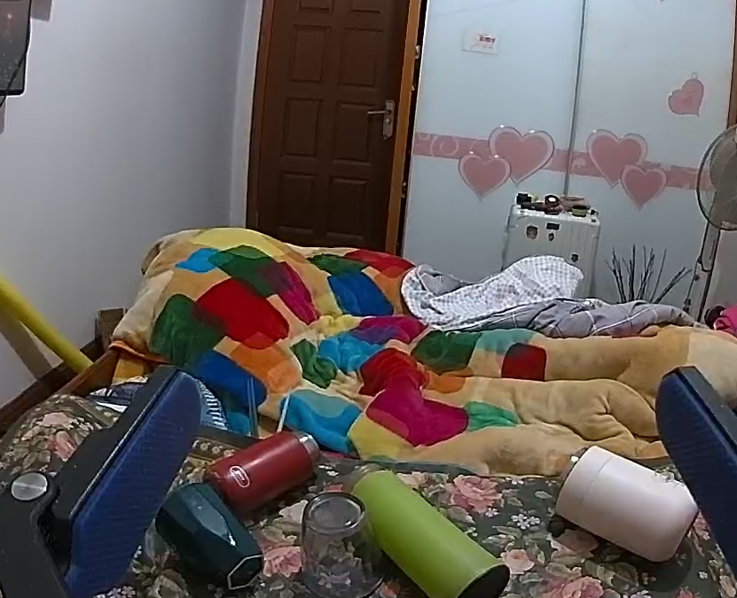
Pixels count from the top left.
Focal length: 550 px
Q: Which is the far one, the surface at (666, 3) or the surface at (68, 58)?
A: surface at (666, 3)
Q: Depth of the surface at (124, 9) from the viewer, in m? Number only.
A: 1.66
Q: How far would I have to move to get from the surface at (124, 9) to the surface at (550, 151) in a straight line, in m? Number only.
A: 1.86
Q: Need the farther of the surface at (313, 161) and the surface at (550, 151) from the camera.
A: surface at (313, 161)
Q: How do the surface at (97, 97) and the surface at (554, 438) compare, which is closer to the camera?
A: surface at (554, 438)
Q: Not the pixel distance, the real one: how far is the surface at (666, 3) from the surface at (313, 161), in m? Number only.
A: 2.05
